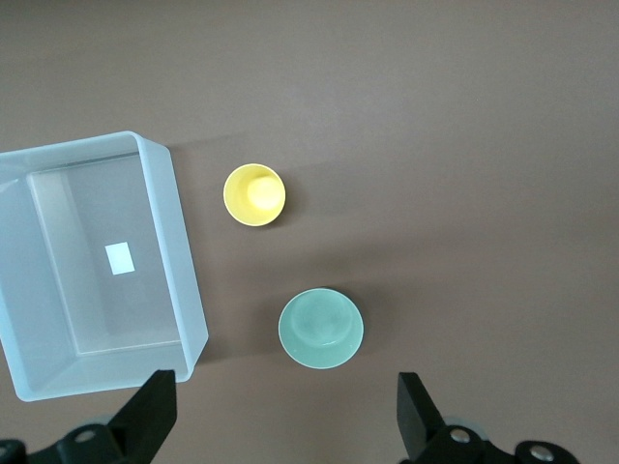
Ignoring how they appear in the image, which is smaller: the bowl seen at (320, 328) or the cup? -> cup
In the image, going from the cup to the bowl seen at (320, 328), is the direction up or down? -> down
